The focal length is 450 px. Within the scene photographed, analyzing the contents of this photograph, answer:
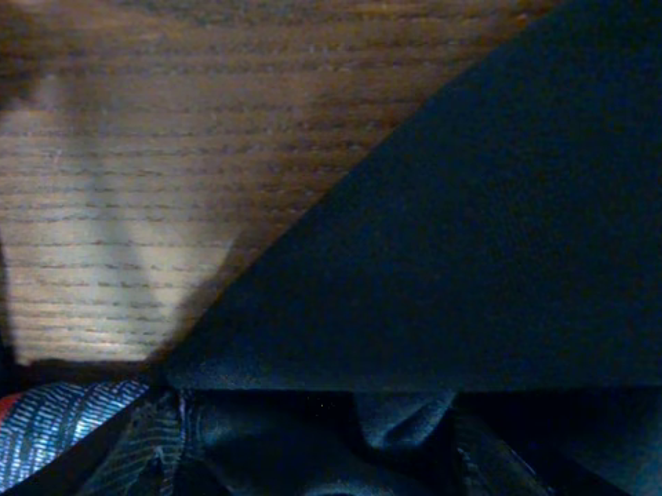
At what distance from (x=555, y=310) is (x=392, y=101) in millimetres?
43

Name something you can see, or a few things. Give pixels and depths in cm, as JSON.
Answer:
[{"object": "waistband", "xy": [57, 422], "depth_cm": 8.9}]

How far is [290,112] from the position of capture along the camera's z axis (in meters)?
0.069

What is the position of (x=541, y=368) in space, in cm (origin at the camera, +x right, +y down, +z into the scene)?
(3.5, 2.0, 7.5)

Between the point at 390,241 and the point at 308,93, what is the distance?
0.027m

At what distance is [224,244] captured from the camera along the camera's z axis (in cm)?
8.1

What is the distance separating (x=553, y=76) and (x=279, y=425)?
7.6cm

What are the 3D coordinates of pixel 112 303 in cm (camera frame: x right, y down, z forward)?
(-4.4, 1.1, 8.8)

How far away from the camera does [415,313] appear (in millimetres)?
76

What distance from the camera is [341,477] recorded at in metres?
0.083

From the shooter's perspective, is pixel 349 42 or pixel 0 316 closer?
pixel 349 42

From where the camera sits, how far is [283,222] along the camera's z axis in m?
0.078

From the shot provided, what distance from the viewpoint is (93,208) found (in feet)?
0.255

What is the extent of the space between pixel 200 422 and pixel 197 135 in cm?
5.6

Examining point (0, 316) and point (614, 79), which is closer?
point (614, 79)

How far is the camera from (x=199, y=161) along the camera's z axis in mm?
73

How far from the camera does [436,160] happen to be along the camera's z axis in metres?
0.069
